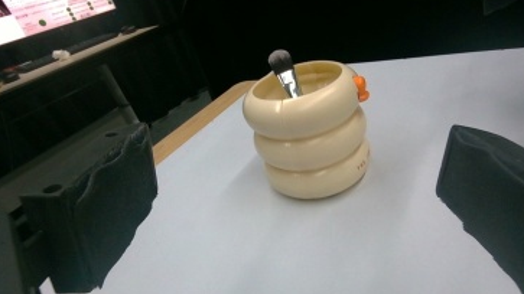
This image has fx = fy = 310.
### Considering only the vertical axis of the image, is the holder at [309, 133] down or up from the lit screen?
Down.

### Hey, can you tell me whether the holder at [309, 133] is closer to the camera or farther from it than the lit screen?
Closer.

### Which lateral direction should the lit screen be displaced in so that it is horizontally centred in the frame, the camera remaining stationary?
Right.

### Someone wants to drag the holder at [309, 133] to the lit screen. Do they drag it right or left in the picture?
Left.

